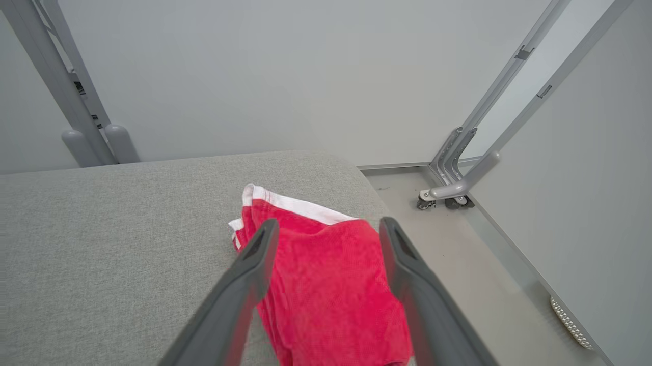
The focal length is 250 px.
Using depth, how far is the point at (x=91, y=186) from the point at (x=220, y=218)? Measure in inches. 5.5 in
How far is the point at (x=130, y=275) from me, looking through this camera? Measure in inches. 8.1 in
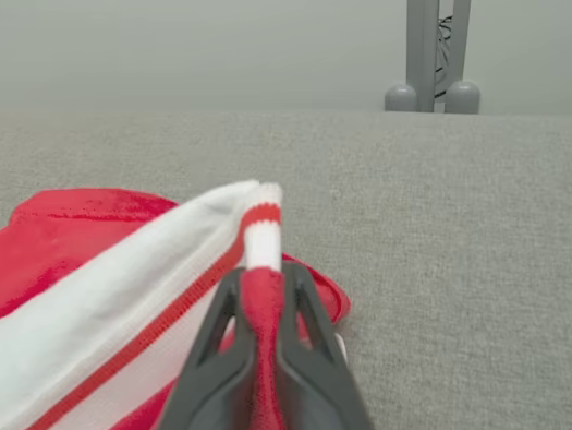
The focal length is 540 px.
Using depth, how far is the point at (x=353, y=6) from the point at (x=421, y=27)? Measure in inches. 3.2 in
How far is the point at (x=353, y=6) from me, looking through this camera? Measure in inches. 24.4 in
